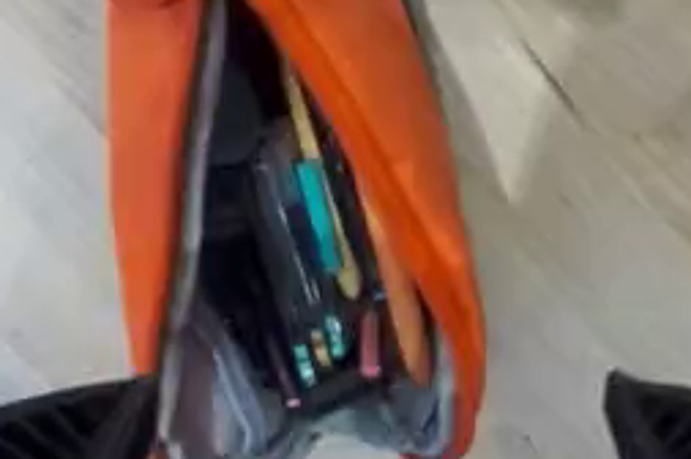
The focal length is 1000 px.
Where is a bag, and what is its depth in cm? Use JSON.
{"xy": [296, 277], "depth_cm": 33.7}
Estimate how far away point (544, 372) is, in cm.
37.8
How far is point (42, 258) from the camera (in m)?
0.39
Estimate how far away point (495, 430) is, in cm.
38.8
